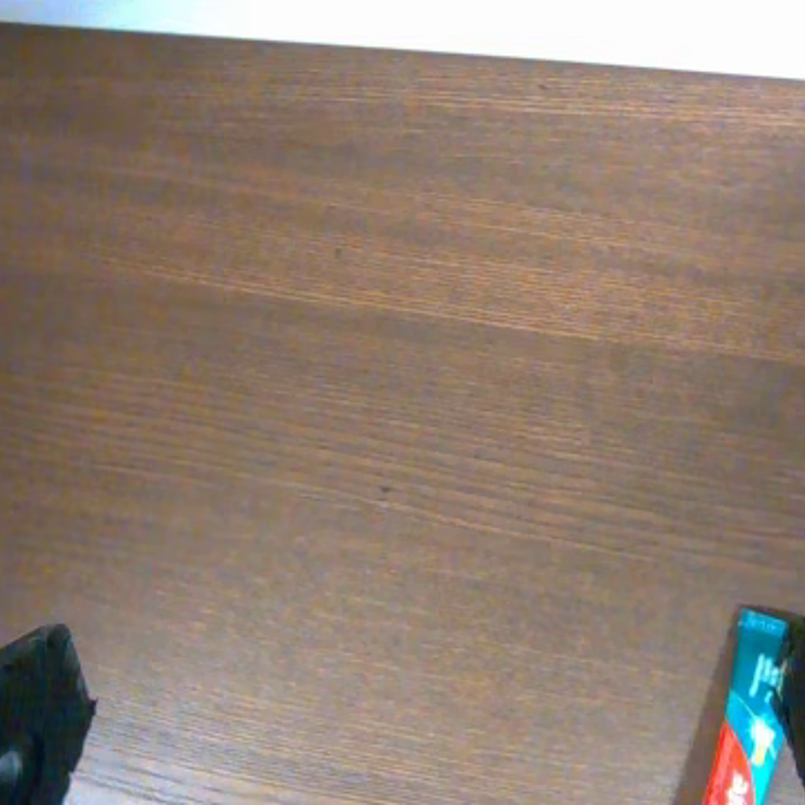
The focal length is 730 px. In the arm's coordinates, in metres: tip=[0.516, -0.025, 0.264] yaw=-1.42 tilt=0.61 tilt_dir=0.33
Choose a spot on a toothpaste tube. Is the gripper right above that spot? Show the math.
Toothpaste tube: at (747, 745)
Spot straight below the gripper: (501, 550)
Gap right in the image ≈ 0.111 m
Gap up in the image ≈ -0.085 m
Image right, in the arm's axes = (cos(yaw), sin(yaw)) = (cos(-1.42), sin(-1.42)) = (0.150, -0.989)
Image up, in the arm's axes = (-sin(yaw), cos(yaw)) = (0.989, 0.150)
Move = gap right × image right + gap up × image up = 0.111 × (0.150, -0.989) + (-0.085) × (0.989, 0.150) = (-0.067, -0.123) m
Goal = tip + move = (0.516, -0.025) + (-0.067, -0.123) = (0.449, -0.148) m
Length of the move = √((-0.067)² + (-0.123)²) = 0.140 m
Lined up (within 0.02 m)? 0.140 ≥ 0.02, so no
